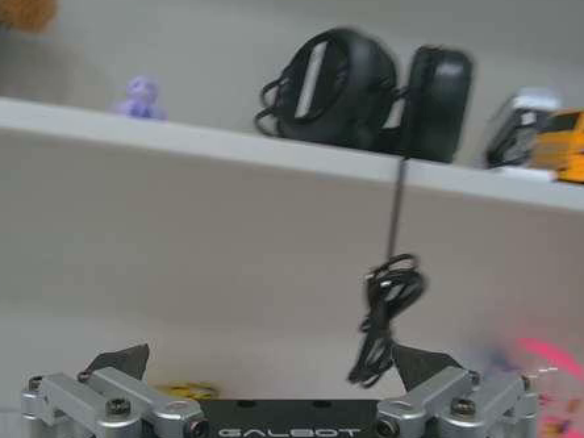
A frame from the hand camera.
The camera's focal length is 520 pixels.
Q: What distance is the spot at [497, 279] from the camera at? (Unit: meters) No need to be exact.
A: around 0.67 meters
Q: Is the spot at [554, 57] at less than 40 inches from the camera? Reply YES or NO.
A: YES
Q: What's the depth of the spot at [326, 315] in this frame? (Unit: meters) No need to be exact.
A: around 0.62 meters
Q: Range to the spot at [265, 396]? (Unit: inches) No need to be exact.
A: around 24 inches
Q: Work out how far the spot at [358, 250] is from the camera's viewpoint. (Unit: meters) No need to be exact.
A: around 0.63 meters
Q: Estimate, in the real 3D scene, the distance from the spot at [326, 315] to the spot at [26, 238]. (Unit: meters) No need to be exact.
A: around 0.36 meters
